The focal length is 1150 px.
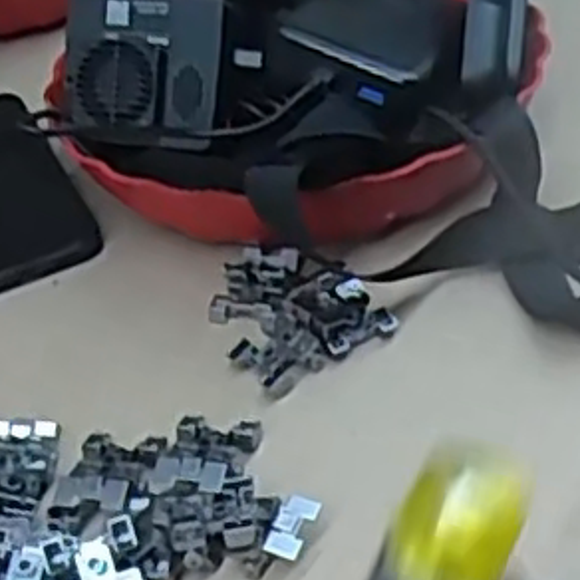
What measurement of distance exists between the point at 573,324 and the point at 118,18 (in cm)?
26.4

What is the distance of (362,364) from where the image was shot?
485mm

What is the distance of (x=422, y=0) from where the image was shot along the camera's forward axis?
0.616 metres

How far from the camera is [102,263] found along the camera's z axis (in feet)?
1.873

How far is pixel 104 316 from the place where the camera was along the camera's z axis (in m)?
0.543

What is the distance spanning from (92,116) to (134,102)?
2.3 centimetres

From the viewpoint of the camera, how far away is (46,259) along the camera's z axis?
22.69 inches

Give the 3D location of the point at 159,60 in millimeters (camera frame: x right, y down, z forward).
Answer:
(-61, -107, 568)

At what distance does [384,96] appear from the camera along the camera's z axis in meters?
0.529

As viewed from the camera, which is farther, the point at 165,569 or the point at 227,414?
the point at 227,414

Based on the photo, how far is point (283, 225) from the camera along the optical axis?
50.2 centimetres

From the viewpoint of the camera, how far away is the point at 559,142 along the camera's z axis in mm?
673

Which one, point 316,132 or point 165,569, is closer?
point 165,569

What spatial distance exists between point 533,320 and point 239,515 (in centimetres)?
16.2

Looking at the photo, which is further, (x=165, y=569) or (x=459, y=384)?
(x=459, y=384)

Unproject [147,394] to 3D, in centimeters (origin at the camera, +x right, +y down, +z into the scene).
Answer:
(-6.0, 4.5, 49.1)

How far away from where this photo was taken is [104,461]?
0.453 metres

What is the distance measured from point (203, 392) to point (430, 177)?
0.473 feet

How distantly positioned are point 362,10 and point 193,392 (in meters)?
0.217

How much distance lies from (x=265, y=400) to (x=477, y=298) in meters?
0.107

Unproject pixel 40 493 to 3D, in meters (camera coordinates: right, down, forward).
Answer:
(-0.097, 0.079, 0.447)
